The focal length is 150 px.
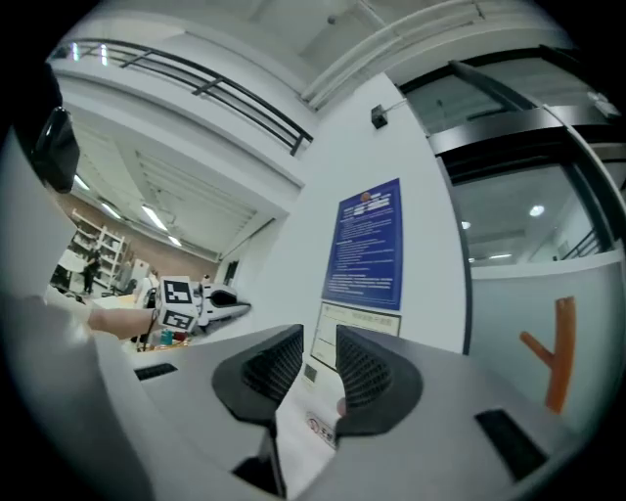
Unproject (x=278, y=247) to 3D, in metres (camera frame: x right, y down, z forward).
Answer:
(-0.298, -0.047, 1.117)

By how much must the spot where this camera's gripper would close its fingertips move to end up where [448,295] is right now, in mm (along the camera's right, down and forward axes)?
(300, 40, 153)

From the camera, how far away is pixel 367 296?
1.356ft

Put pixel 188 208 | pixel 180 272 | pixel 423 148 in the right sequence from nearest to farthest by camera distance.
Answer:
1. pixel 423 148
2. pixel 188 208
3. pixel 180 272

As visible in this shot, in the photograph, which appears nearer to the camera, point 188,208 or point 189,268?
point 188,208

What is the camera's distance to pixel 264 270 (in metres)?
1.176

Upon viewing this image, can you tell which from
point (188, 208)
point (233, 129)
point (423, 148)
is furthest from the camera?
point (188, 208)

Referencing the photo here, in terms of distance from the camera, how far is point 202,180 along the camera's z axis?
3.179 ft

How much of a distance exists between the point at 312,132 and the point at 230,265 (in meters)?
5.065

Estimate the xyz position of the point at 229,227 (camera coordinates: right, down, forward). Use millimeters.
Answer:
(-1668, -490, 2558)

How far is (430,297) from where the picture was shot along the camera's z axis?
28.7 centimetres

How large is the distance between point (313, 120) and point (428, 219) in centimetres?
273.0

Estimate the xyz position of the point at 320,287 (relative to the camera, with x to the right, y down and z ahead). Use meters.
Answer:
(0.013, 0.136, 0.583)

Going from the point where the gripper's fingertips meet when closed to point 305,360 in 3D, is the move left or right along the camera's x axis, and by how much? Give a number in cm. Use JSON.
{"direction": "left", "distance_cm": 3.6}

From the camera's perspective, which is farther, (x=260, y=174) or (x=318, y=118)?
(x=318, y=118)

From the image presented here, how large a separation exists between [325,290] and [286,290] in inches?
12.26

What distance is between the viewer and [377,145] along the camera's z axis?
2.109 ft

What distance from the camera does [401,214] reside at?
1.383ft

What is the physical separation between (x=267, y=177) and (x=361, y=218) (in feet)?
3.107

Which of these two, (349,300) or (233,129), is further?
(233,129)

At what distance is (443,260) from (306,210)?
82.3 centimetres

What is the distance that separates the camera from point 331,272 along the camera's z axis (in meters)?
0.566

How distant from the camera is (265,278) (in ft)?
3.575

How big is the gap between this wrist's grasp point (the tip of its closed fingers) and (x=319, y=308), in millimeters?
464

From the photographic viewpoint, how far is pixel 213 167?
2.762 feet

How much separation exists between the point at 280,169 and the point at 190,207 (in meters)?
2.086

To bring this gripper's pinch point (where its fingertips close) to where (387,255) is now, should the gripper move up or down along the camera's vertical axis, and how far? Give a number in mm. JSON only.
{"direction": "up", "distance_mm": 45}
